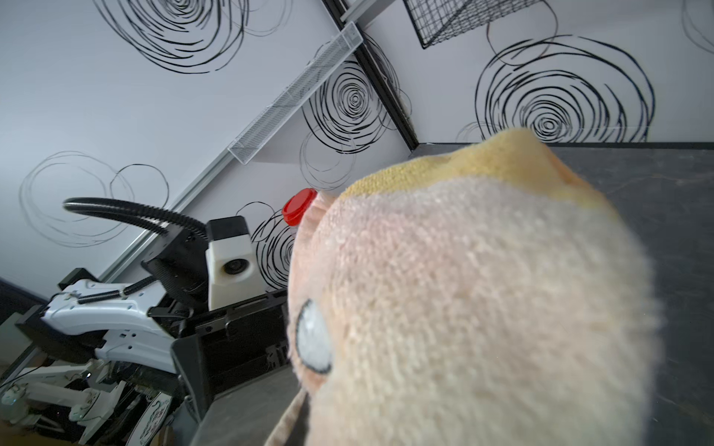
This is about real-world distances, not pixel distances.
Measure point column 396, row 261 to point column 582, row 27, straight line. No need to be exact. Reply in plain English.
I'd say 57 centimeters.
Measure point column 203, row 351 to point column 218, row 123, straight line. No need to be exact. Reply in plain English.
I'd say 62 centimeters.
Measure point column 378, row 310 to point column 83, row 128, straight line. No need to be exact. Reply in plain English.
I'd say 81 centimeters.
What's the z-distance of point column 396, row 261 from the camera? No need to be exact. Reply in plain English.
I'd estimate 6 centimeters.
